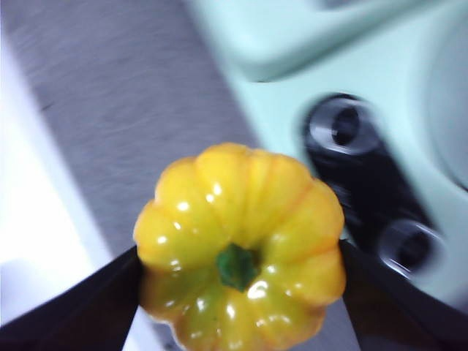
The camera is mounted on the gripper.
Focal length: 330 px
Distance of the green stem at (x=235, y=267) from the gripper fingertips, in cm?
Roughly 3.1 centimetres.

